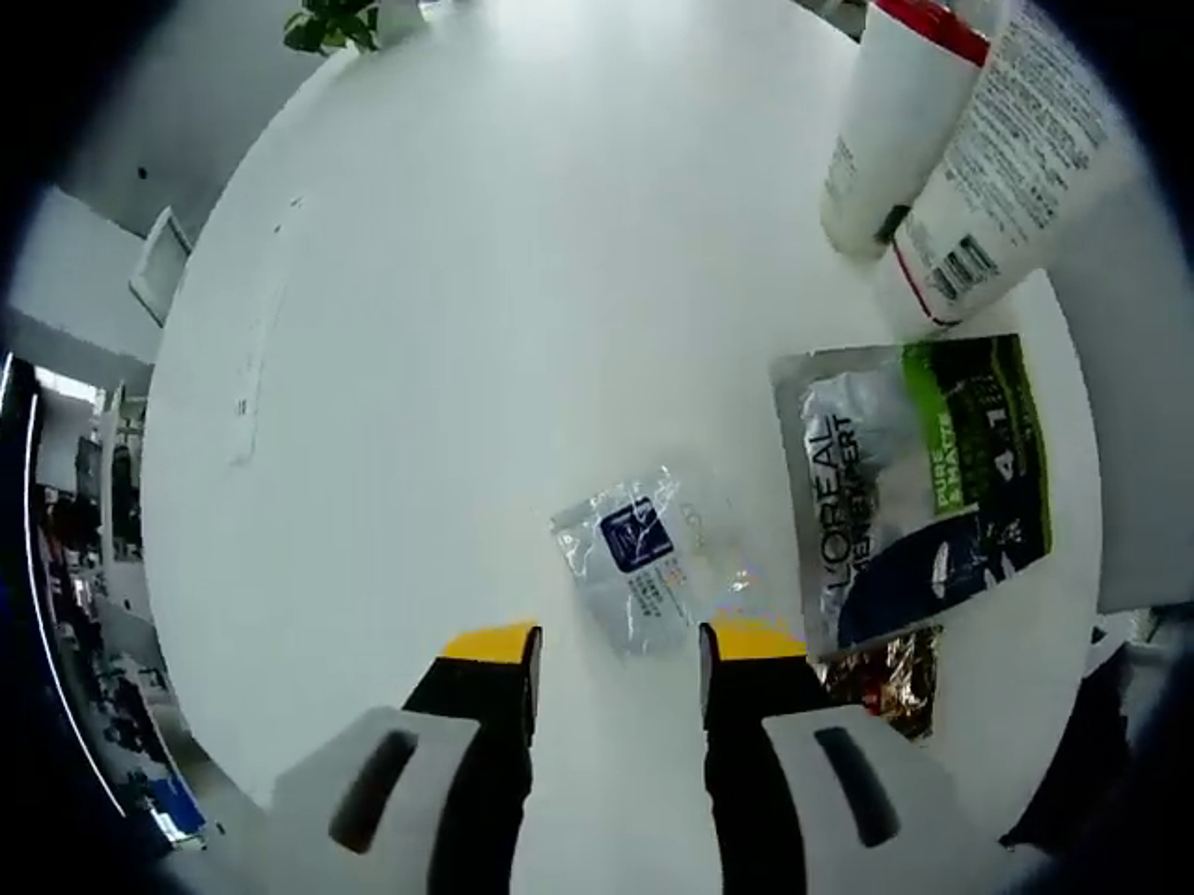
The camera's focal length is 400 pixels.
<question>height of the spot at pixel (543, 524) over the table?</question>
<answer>0 cm</answer>
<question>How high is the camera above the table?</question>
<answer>14 cm</answer>
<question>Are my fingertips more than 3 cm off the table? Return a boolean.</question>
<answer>False</answer>
